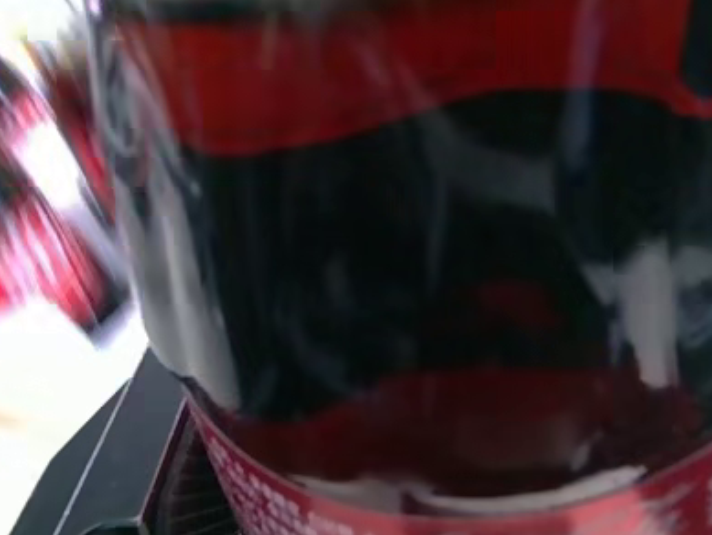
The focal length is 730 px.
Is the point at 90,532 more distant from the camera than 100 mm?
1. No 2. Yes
1
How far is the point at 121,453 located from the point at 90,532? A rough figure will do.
8 mm.
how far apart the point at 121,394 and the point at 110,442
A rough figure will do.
6 mm.
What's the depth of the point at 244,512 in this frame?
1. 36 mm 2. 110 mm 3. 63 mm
3
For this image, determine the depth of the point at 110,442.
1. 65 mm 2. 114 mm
1
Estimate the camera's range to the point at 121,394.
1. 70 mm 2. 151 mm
1
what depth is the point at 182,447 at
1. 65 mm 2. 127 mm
1
